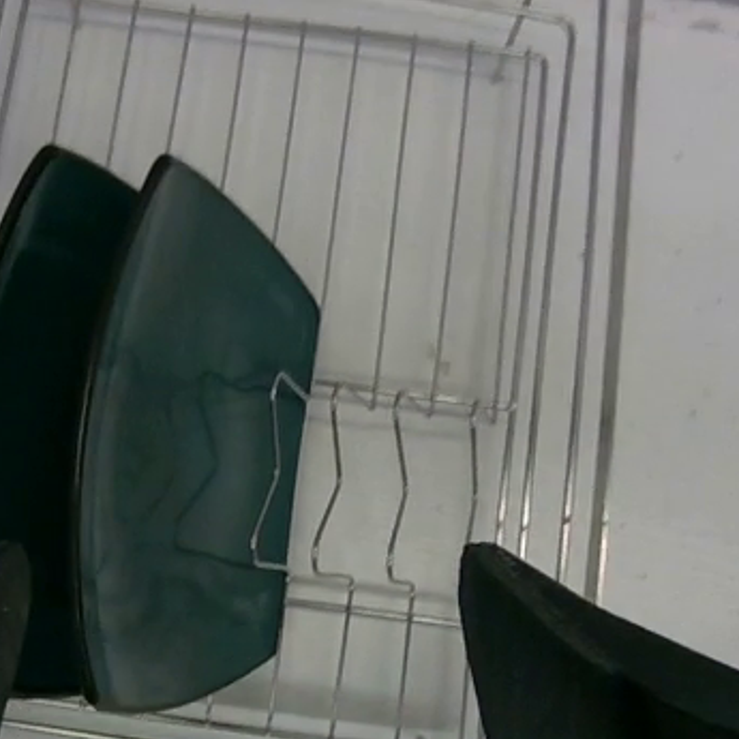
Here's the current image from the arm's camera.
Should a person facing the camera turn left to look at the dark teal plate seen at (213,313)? no
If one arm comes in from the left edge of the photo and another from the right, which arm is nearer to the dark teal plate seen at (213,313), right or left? left
